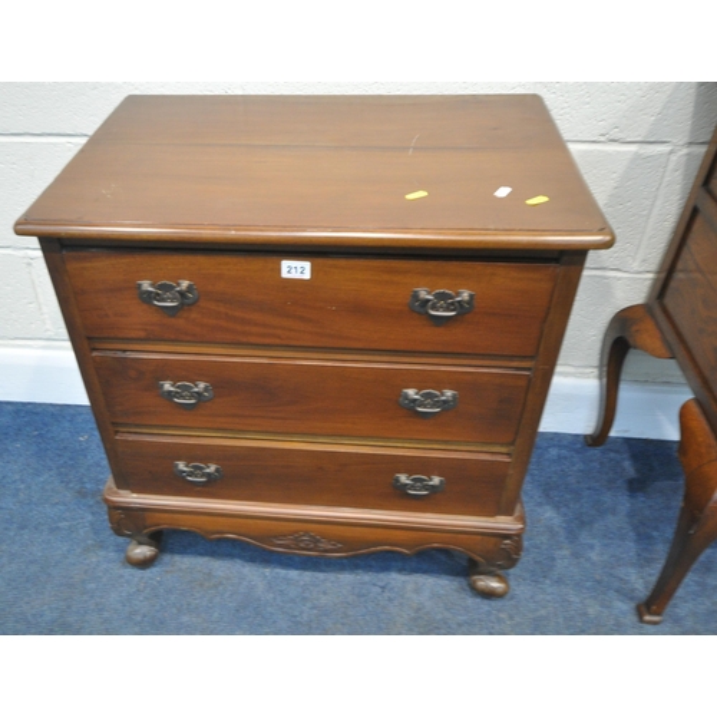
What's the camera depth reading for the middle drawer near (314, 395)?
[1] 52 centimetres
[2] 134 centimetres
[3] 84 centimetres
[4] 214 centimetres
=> 2
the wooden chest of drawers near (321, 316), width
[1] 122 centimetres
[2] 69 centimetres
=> 2
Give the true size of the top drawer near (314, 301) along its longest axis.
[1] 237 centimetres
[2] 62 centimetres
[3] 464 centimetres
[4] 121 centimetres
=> 2
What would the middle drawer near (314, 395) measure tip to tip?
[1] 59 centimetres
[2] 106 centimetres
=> 1
